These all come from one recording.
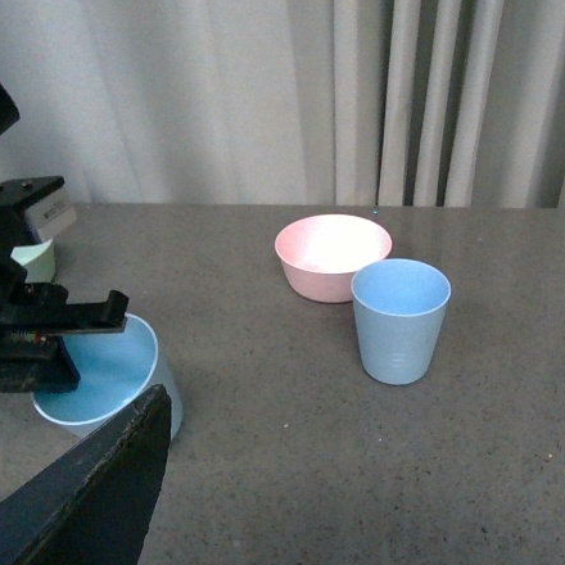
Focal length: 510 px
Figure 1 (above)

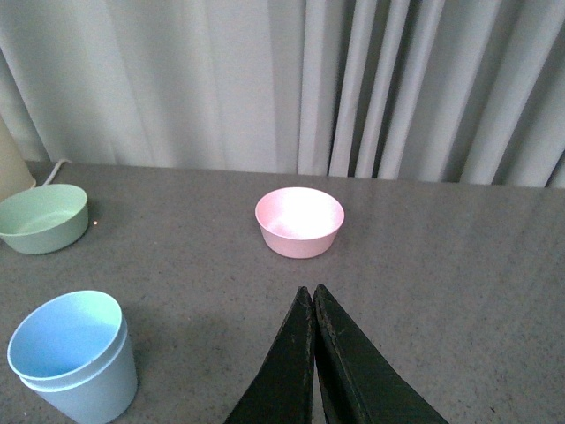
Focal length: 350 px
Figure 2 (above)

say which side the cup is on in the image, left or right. left
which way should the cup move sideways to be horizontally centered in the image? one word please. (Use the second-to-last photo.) left
